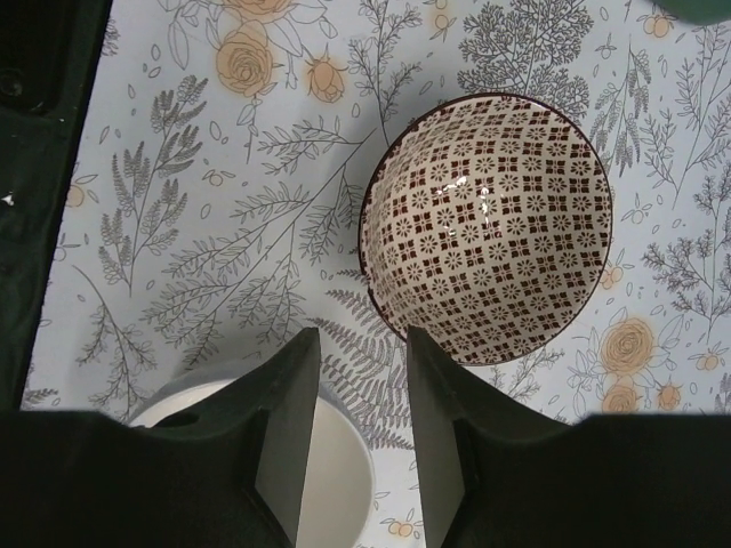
<question>Work out how far the patterned bowl @ column 486, row 228 is from pixel column 454, row 441.</question>
<answer>7.4 inches</answer>
<question>Checking: how far is the white bowl @ column 344, row 485 from pixel column 498, row 240?</question>
<answer>5.8 inches</answer>
<question>So how far away from us is the patterned bowl @ column 486, row 228 in this picture?</question>
<answer>9.5 inches</answer>
